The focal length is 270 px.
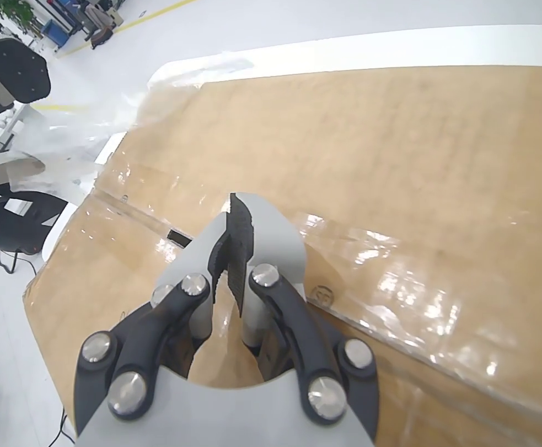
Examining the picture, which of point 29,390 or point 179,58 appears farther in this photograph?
point 179,58

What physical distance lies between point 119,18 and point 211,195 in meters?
4.54

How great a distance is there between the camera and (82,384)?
0.06 metres

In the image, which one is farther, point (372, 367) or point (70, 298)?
point (70, 298)

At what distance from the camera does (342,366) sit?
0.07 m

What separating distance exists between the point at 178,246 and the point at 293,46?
16.70 inches

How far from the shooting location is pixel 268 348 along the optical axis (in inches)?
3.32

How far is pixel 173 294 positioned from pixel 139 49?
3.26 metres

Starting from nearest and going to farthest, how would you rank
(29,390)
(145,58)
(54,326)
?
1. (54,326)
2. (29,390)
3. (145,58)

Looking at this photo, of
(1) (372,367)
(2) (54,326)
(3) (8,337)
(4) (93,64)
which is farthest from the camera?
(4) (93,64)

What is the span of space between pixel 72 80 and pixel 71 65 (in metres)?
0.63

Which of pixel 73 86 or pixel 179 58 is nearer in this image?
pixel 179 58

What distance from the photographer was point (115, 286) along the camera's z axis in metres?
0.16

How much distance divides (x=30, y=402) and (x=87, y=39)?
482.3 centimetres

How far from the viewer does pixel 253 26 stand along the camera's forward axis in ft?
5.56

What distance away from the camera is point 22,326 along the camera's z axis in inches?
58.79

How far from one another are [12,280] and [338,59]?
8.667 ft

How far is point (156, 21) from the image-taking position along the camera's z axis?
257.1cm

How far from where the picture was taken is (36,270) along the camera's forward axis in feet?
5.54

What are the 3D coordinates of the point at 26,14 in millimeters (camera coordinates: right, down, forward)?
(-4544, -3939, 3918)

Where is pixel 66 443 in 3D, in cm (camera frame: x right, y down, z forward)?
(-90.3, 99.0, 102.2)

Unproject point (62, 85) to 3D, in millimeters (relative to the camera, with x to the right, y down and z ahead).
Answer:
(-2968, -1973, 3249)

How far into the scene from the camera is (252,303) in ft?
0.27
